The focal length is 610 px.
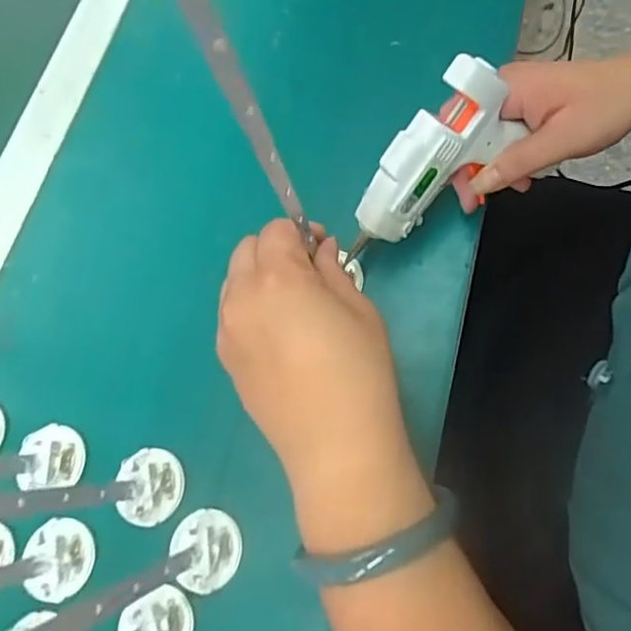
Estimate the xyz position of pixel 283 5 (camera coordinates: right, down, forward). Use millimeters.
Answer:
(-23, -238, 433)

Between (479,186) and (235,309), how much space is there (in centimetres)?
16.2

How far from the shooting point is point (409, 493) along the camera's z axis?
0.847 feet

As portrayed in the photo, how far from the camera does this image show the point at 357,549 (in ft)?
0.831

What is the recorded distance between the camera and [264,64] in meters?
0.432

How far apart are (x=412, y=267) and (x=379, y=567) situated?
0.617ft

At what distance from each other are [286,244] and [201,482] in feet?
0.589

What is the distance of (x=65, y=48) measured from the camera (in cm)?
45.6

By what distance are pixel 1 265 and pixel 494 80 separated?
340mm

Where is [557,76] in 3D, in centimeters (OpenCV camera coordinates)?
(14.0, -13.7, 31.6)

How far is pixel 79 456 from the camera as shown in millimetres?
396

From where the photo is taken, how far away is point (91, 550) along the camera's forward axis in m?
0.387

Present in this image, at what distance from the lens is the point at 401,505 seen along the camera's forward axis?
0.840 feet

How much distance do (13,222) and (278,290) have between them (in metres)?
0.261

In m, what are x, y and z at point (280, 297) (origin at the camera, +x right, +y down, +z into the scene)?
(-0.013, -0.010, 0.264)

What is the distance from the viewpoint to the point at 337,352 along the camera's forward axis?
0.265 m

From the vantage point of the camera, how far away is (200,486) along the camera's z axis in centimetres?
39.2
